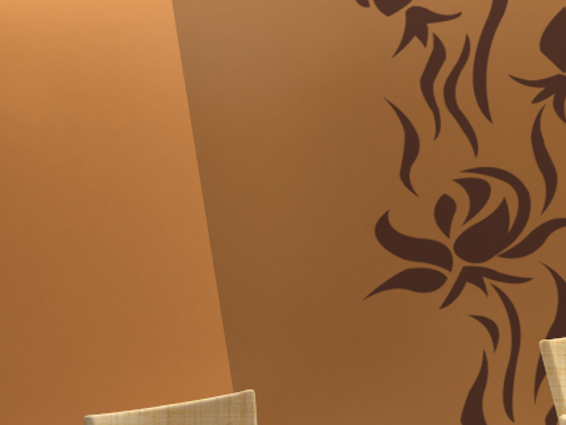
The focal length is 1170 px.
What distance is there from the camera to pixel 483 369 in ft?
19.0

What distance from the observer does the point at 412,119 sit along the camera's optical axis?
5.81 m

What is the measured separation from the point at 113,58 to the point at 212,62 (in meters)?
0.47

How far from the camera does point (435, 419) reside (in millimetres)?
5772

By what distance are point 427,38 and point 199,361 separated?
1941mm

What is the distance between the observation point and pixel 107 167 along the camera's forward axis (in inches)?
225

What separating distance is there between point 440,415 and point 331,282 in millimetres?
870

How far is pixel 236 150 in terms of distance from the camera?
5.75 metres

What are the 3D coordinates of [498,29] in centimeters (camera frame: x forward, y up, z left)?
(585, 91, -107)

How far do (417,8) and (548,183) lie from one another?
3.55ft

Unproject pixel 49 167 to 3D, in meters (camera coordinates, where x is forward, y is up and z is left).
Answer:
(5.70, 0.21, 1.10)

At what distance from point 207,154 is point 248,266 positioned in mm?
574

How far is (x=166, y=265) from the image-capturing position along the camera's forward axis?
571 centimetres

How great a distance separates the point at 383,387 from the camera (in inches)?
227

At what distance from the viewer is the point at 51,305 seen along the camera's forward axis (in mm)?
5677

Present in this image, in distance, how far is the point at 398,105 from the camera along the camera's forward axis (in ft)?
19.0

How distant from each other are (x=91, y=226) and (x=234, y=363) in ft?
3.12

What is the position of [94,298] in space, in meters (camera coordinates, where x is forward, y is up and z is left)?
(5.69, -0.42, 0.90)
